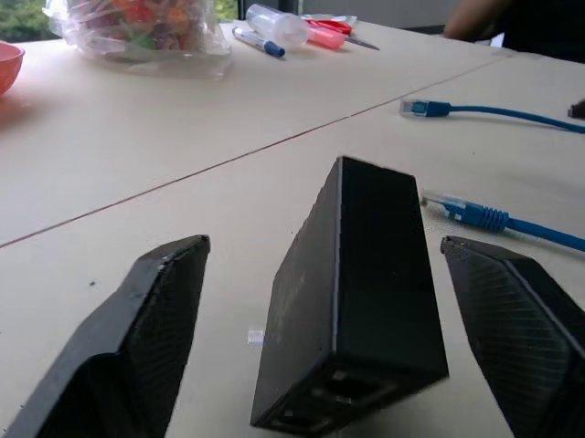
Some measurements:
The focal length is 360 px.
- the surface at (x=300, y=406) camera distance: 7.7 cm
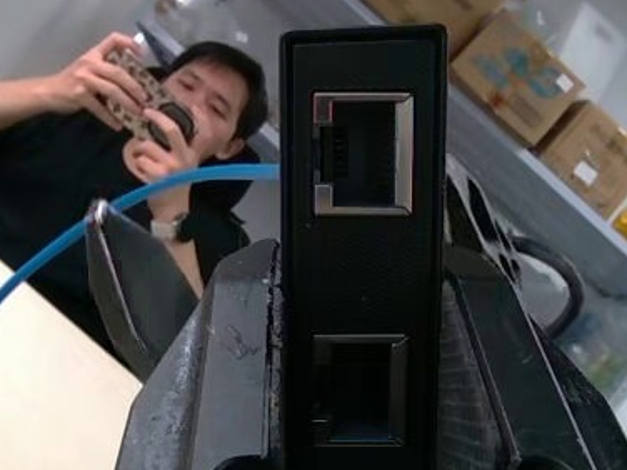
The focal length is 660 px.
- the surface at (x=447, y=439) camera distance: 7.7 cm
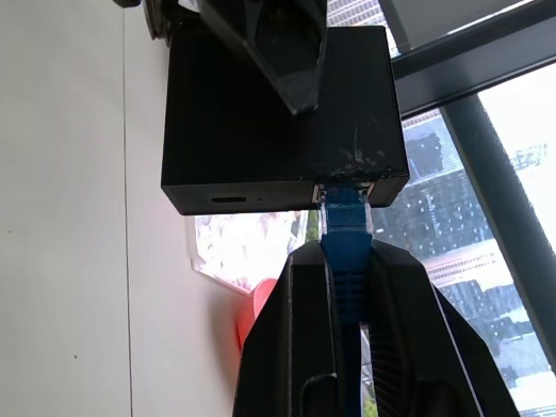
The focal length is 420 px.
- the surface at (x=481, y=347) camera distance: 6.7 cm
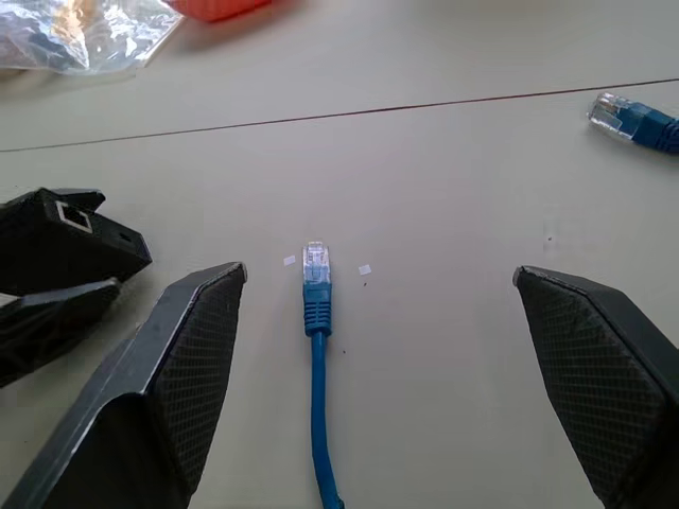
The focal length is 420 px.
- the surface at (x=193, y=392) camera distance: 6.8 cm
